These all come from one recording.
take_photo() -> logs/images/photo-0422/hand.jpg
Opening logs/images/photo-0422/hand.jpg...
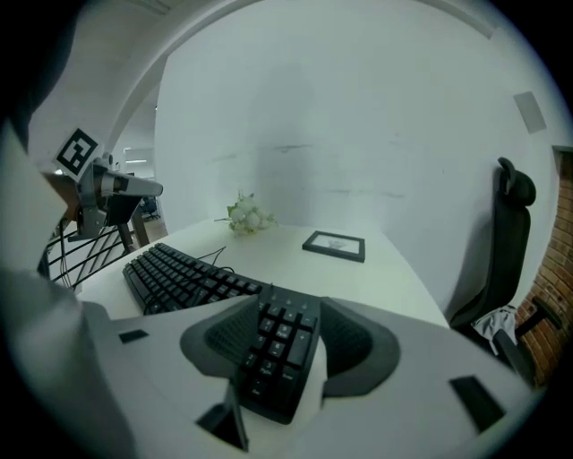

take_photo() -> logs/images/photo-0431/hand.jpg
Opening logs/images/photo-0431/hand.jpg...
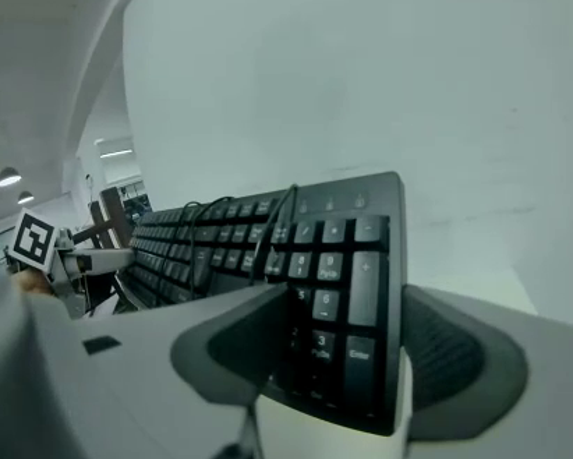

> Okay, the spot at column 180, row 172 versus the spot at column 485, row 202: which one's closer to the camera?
The spot at column 485, row 202.
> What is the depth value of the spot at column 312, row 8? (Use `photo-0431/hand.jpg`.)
About 30.1 centimetres.
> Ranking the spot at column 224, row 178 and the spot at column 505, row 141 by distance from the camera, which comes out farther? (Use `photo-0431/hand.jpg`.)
The spot at column 224, row 178.
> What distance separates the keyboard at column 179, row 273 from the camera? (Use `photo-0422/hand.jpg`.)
About 20.0 centimetres.
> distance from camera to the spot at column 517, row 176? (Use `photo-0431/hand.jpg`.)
About 23.4 centimetres.
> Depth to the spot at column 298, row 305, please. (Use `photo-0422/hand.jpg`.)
About 15.5 centimetres.
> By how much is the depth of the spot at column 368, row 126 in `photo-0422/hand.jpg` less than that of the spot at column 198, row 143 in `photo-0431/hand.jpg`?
31.5 centimetres.
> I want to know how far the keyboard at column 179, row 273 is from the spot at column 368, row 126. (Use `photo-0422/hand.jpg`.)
About 63.7 centimetres.
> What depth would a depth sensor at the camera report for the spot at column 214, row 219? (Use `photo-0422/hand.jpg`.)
About 61.7 centimetres.
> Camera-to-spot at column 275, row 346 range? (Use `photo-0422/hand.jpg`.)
About 10.7 centimetres.
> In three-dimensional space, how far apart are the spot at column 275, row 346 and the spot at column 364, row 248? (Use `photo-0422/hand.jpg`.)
About 30.2 centimetres.
